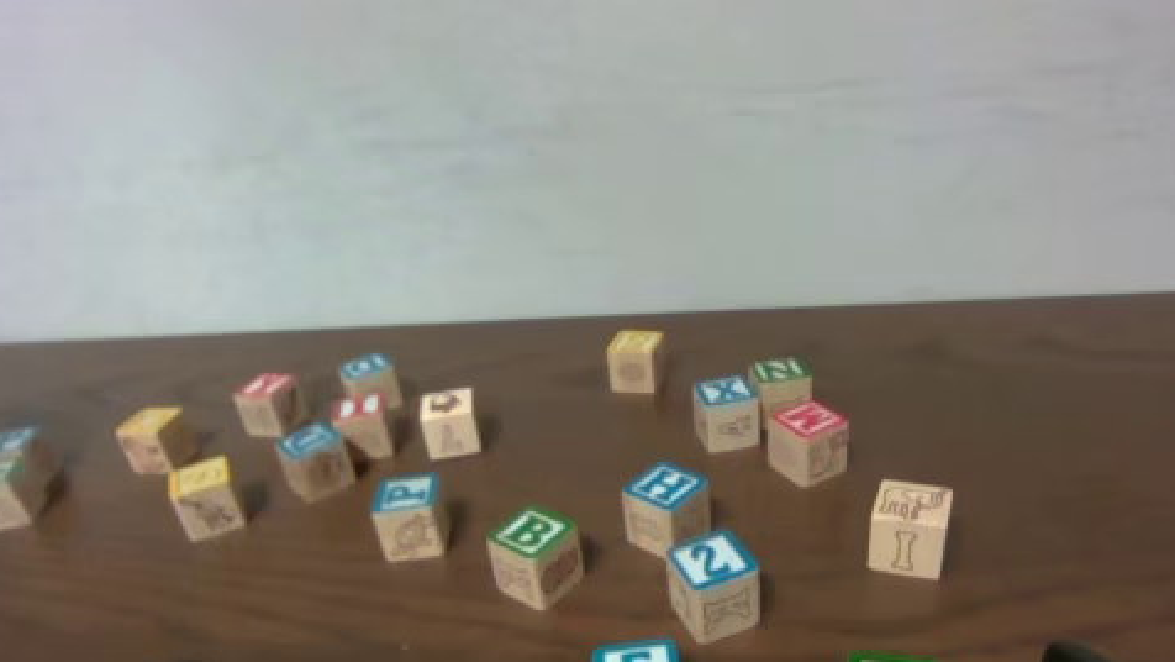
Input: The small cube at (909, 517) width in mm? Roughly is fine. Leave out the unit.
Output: 29
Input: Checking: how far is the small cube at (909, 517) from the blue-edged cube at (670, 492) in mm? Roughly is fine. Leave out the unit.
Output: 102
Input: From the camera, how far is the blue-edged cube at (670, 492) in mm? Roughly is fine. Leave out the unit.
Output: 362
